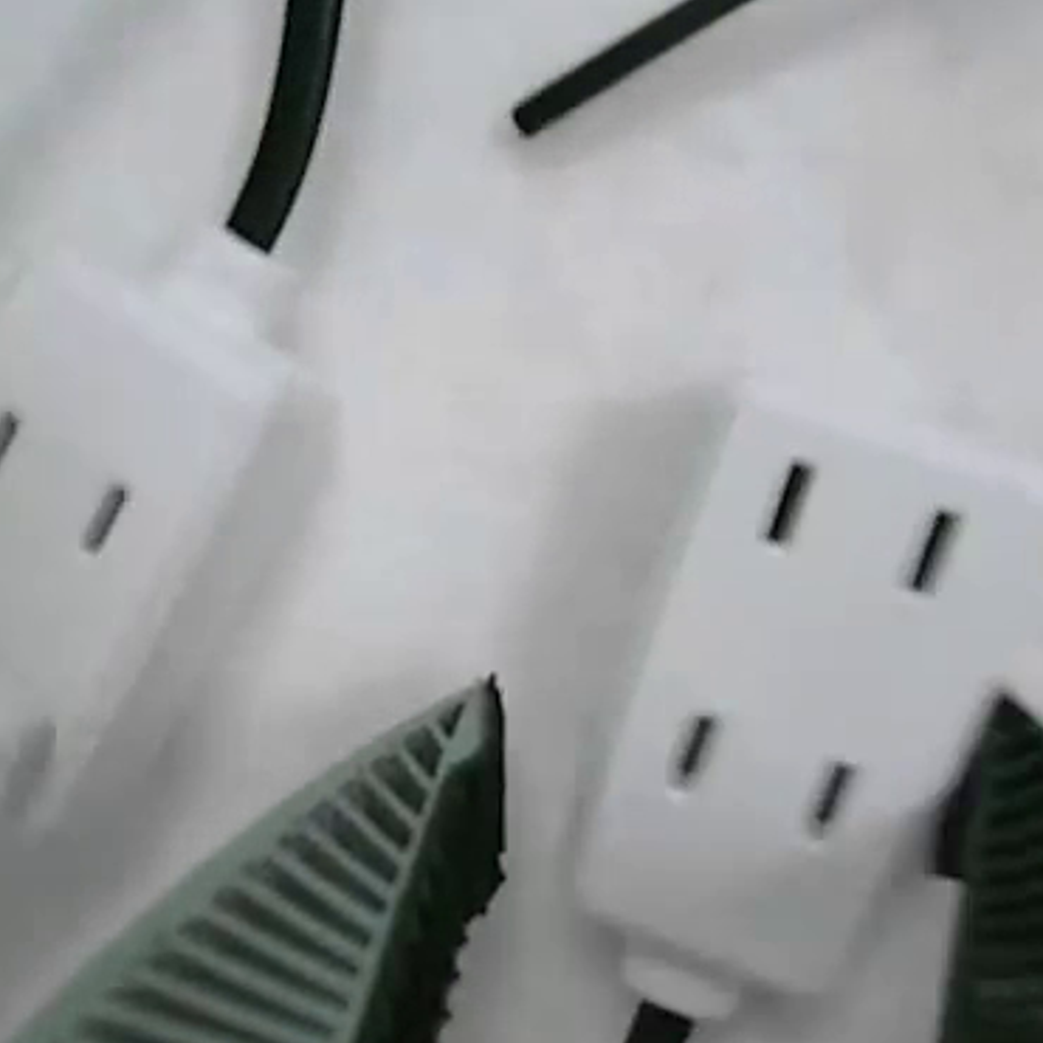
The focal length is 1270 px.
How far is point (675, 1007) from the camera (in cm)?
12.6
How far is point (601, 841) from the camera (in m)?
0.120
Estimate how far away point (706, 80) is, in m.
0.129
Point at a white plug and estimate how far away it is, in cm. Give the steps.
Position in the image: (852, 590)
Opposite edges: (711, 1015), (904, 438)
Size in the image = √((904 − 711)² + (1015 − 438)²) = 608 px
Real size ≈ 5.9 cm
Depth = focal length × real size ÷ size in the image = 1270 × 5.9 ÷ 608 = 12.3 cm
